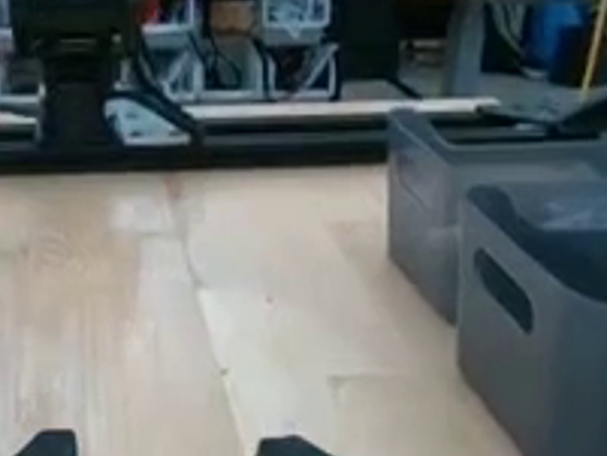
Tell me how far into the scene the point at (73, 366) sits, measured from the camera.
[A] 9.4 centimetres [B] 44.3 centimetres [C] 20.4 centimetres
[B]
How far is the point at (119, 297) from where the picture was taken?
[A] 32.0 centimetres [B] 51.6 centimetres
[B]
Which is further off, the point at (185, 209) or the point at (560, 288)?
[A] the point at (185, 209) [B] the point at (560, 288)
[A]
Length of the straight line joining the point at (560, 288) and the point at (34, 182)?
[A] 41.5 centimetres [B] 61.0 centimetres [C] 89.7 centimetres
[A]
